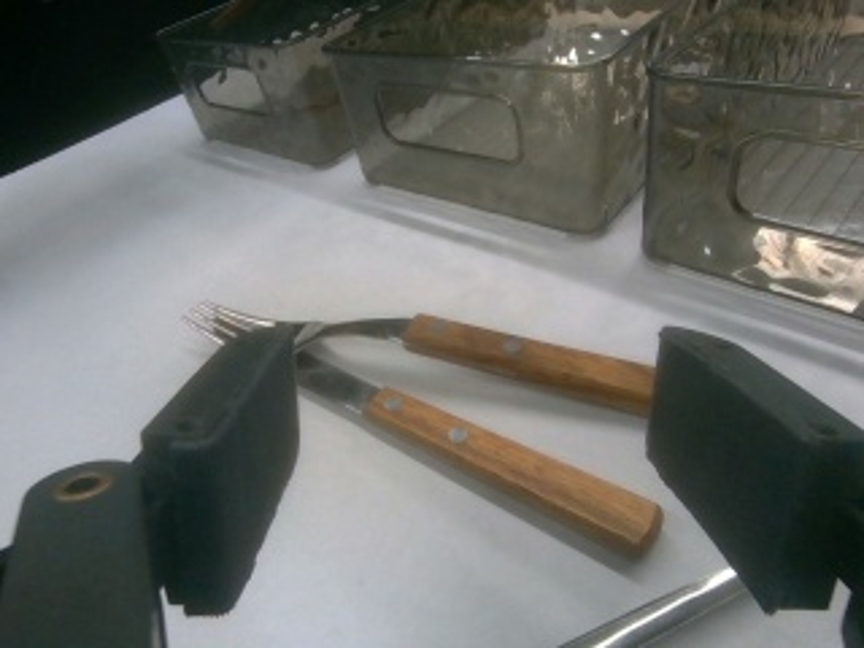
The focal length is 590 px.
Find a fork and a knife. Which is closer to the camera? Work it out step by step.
Fork: pixel (608, 382), depth ~ 18.3 cm
Knife: pixel (587, 503), depth ~ 15.7 cm
Comparison: 15.7 < 18.3
Closer: knife
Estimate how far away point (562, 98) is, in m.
0.222
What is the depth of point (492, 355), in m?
0.195
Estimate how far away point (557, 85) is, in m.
0.219
